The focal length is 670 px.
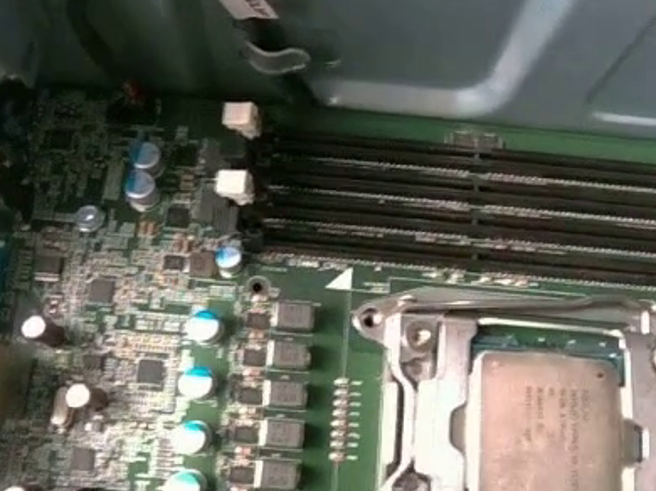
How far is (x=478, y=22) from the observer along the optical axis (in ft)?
0.547

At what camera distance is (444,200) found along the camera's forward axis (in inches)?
7.64

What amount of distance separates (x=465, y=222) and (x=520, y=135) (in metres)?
0.035

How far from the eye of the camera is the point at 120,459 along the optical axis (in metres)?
0.172

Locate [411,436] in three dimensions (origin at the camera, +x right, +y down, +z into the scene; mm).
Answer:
(22, 50, 172)

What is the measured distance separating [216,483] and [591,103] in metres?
0.148

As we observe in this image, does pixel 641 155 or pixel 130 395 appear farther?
pixel 641 155

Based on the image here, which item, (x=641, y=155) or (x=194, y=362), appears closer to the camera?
(x=194, y=362)

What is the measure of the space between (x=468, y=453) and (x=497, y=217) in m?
0.067

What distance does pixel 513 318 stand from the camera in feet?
0.599

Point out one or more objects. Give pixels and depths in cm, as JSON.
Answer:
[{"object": "cpu cover", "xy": [438, 417], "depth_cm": 17.1}]

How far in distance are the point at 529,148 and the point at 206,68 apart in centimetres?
9.8

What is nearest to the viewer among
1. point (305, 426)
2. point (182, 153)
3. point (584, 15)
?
point (584, 15)

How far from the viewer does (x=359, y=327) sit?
0.601ft

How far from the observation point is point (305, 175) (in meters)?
0.195

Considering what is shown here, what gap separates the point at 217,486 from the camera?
0.171m

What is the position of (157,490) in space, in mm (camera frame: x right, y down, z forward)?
(-44, 64, 170)

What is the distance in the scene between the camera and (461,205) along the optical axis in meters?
0.194
